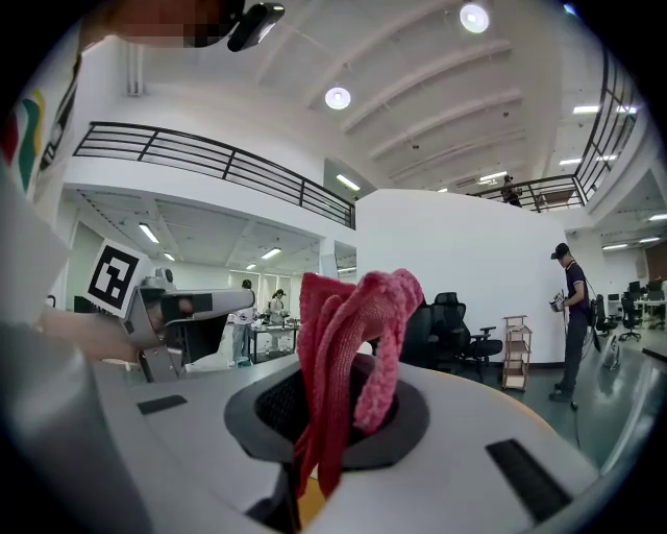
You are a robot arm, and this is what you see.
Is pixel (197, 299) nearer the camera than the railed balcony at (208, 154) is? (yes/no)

yes

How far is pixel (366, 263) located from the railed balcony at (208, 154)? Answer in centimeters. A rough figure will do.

Close to 399cm.

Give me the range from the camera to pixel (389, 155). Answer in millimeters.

5113mm, roughly.

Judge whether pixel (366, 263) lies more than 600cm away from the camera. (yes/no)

no

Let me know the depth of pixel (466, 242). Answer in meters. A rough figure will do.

It's about 2.19m away.

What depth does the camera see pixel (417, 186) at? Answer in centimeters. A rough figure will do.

637cm, roughly.

